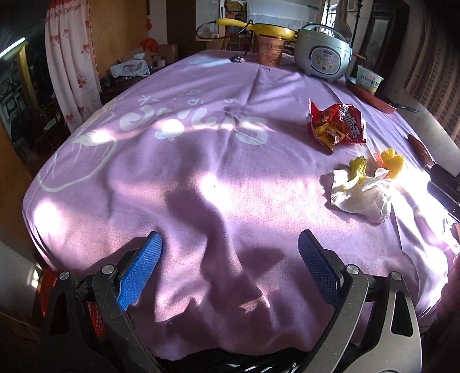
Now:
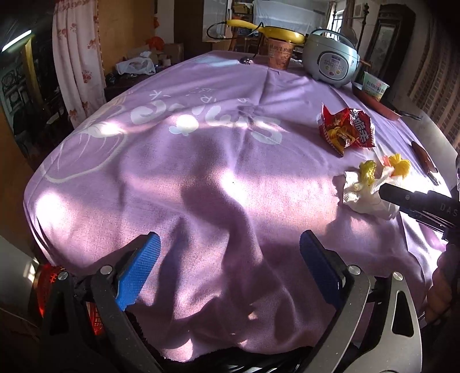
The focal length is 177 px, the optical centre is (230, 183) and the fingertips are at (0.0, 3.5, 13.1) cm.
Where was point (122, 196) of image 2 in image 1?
[110, 203]
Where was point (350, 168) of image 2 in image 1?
[340, 165]
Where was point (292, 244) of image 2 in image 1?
[272, 247]
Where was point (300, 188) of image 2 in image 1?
[284, 189]
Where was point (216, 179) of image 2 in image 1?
[195, 184]
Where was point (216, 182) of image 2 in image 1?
[196, 187]
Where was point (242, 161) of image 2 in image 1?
[225, 163]
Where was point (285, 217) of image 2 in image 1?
[267, 219]
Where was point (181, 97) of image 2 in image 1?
[169, 101]
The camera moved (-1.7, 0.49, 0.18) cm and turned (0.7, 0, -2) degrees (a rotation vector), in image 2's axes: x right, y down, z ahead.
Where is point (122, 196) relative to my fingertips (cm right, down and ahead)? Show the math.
Match in image 1: (110, 203)
Lens distortion: too large to triangulate
Depth by eye: about 13.3 cm
Right of the camera: about -9.5 cm
Down from the camera: about 1.2 cm
Offset = (right, down, depth) - fingertips = (-9.5, 1.2, 13.3) - (0.0, 3.5, 13.1) = (-9.5, -2.3, 0.2) cm
Between the fingers? no
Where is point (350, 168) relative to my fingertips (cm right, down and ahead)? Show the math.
Match in image 1: (340, 165)
Lens distortion: too large to triangulate
Depth by eye: about 20.2 cm
Right of the camera: about 16.6 cm
Down from the camera: about -2.1 cm
Offset = (right, down, depth) - fingertips = (16.6, -2.1, 20.2) - (0.0, 3.5, 13.1) = (16.6, -5.6, 7.1) cm
Between the fingers? no
